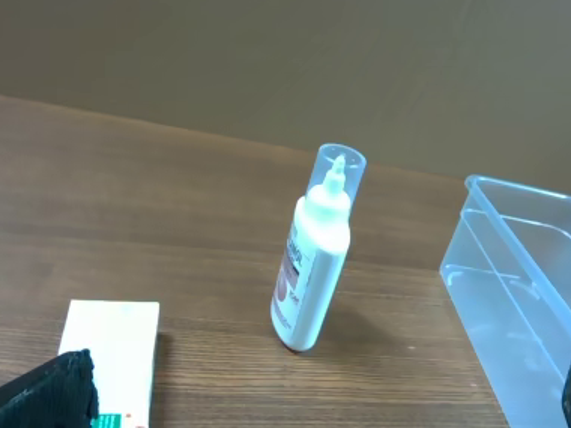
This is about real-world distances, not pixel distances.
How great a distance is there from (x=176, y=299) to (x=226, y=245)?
0.079 m

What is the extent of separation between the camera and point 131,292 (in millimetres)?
352

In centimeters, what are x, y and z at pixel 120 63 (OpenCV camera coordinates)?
(-17.9, -16.5, 55.1)

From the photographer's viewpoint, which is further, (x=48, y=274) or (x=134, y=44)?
(x=134, y=44)

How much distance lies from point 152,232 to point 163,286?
66mm

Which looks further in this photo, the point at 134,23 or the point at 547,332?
the point at 134,23

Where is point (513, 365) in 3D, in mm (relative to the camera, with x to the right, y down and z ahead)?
(155, 103, 319)

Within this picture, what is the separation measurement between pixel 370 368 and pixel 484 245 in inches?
5.31

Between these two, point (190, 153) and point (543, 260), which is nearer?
point (543, 260)

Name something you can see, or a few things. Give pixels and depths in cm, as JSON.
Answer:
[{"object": "small white bottle", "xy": [313, 254], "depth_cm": 29.0}, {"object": "brown wall", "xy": [301, 8], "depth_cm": 52.7}]

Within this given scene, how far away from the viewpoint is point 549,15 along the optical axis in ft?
1.772

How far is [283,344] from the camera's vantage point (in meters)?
0.338

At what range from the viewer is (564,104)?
0.604 metres

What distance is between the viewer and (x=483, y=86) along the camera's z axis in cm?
58.6

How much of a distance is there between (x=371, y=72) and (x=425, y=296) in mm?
285

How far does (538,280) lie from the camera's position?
0.296 metres

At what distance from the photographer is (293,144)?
24.34 inches

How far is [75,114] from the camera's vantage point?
0.562 metres
